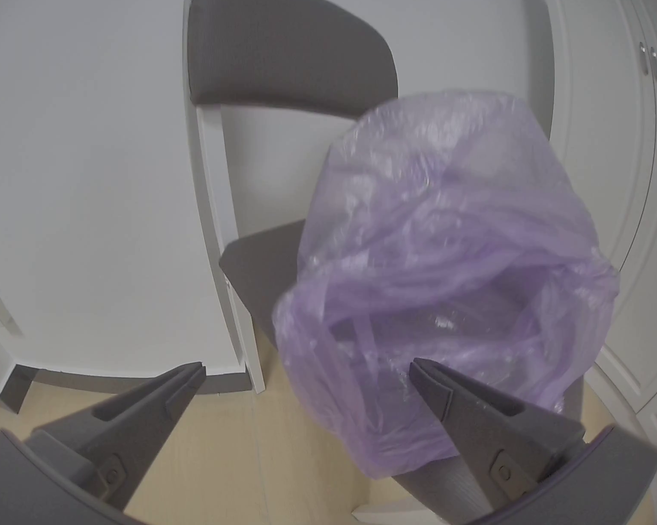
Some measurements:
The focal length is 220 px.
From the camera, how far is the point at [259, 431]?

about 16.6 inches

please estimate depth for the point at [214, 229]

about 11.7 inches

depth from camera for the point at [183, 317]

about 13.8 inches

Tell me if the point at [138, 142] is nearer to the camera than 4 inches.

no

